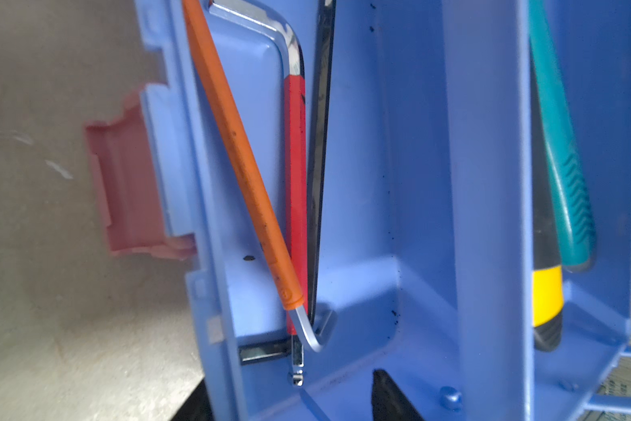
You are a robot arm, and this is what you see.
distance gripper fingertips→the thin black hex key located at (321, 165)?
100 mm.

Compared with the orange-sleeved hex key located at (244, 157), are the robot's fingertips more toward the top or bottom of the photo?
Bottom.

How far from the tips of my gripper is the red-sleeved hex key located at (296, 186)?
84 mm.

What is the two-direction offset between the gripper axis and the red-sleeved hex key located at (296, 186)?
1 mm to the right, 45 mm up.

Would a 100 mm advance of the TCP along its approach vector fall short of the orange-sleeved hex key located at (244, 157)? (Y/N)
N.

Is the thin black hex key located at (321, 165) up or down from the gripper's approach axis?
Up.

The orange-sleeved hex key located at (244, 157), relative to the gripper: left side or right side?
Left.

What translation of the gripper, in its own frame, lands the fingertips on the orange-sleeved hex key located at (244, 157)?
22 mm to the left, 62 mm up, 57 mm forward.

